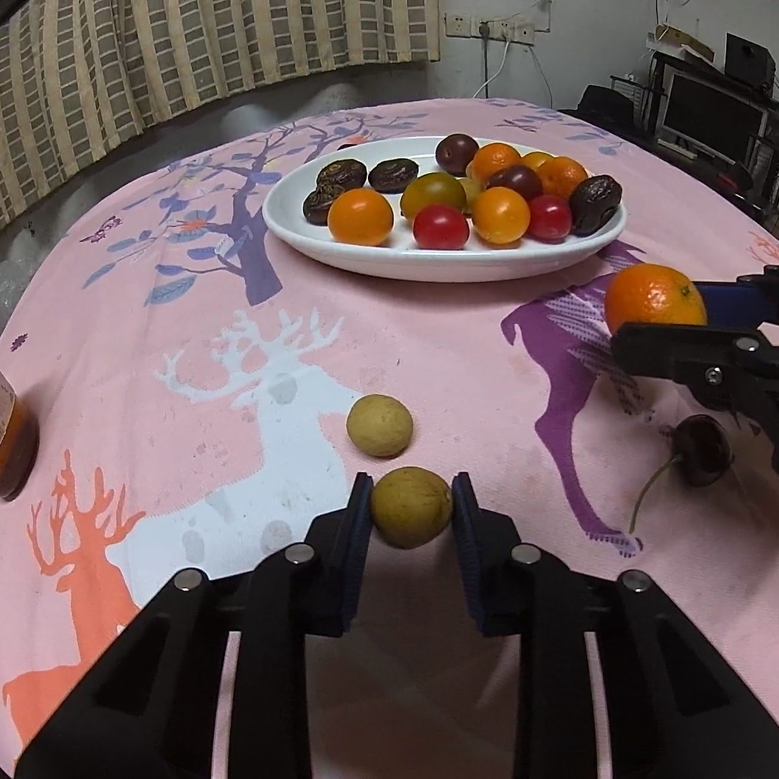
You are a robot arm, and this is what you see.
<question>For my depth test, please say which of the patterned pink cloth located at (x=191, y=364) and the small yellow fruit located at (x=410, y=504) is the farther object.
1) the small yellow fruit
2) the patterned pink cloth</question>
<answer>2)</answer>
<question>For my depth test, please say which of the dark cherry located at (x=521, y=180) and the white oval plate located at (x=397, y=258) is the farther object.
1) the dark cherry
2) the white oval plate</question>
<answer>1)</answer>
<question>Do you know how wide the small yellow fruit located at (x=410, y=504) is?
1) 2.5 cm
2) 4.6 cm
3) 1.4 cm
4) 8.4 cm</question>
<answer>1)</answer>
